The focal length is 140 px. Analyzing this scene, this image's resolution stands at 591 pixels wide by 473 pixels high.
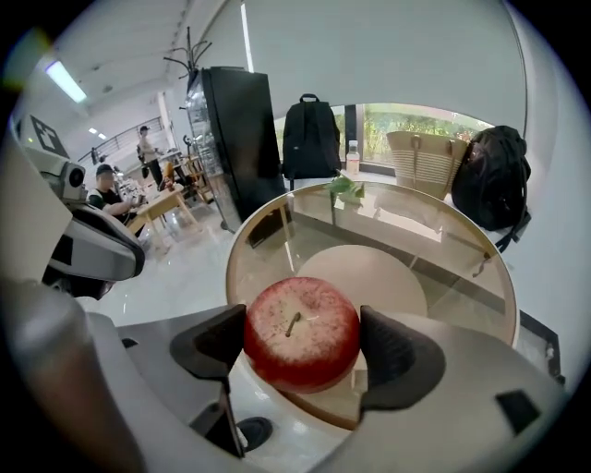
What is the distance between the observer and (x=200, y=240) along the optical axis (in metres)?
1.172

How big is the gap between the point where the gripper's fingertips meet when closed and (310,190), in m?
0.416

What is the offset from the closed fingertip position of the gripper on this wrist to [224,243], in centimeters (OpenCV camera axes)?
(-61.1, -1.3, 98.2)

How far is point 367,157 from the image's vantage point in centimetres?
80.7

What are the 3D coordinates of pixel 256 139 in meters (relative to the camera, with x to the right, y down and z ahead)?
(-0.258, -0.595, 0.725)

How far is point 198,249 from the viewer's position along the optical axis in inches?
41.76

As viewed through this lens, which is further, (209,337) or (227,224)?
(227,224)

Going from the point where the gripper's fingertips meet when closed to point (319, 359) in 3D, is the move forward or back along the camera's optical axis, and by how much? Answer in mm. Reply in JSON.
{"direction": "back", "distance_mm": 48}

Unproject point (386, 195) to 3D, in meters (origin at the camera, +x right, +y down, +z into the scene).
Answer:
(0.285, -0.141, 0.405)

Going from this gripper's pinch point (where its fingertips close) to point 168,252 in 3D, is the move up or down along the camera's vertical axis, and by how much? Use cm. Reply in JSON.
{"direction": "down", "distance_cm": 8.5}

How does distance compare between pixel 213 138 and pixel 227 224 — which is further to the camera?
pixel 227 224

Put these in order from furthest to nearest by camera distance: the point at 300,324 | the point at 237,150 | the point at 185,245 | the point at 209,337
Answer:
1. the point at 185,245
2. the point at 237,150
3. the point at 300,324
4. the point at 209,337

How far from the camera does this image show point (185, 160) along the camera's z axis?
192.5 cm

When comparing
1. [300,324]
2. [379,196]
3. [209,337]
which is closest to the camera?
[209,337]

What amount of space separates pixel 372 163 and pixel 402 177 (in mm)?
330

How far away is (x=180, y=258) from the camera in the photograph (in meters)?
0.997

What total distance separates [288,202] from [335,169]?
0.464 m

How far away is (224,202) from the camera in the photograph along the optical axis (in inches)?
35.31

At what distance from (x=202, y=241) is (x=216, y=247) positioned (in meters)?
0.236

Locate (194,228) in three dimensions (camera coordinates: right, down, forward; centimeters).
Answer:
(-119.6, -11.4, 138.6)

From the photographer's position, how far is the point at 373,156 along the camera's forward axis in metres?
0.779

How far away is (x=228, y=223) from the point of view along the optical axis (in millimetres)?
1086

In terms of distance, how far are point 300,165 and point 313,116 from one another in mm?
314

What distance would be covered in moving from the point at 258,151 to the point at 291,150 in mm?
207

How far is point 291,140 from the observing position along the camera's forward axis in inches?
29.23

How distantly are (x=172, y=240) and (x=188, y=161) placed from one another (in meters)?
1.544

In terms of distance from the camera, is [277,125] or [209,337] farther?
[277,125]
